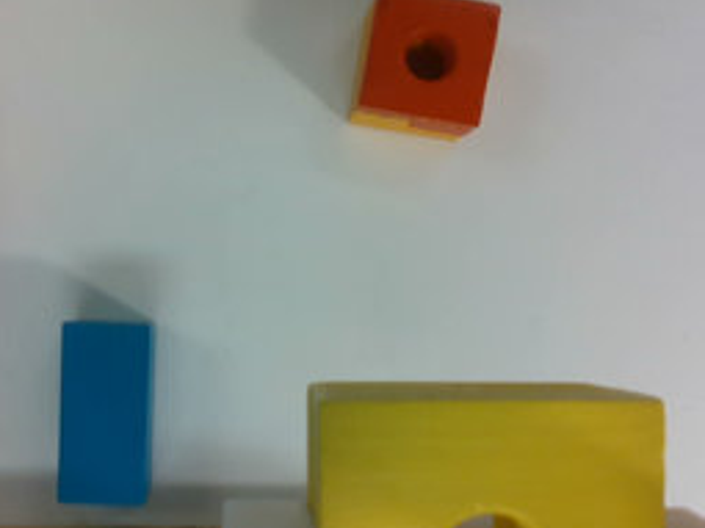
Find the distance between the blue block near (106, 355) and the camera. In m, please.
0.277 metres
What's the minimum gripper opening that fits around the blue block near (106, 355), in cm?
2.9 centimetres
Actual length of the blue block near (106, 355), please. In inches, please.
2.3 inches
